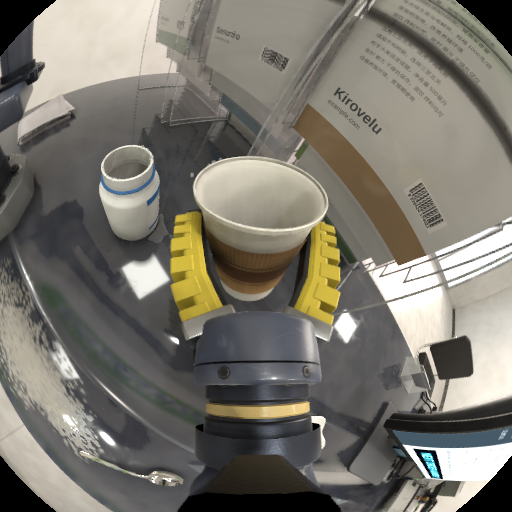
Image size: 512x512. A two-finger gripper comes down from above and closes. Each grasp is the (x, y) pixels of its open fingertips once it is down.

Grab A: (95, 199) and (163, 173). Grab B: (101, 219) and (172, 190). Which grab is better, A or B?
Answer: A

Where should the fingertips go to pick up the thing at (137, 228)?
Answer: [[90, 190], [166, 174]]

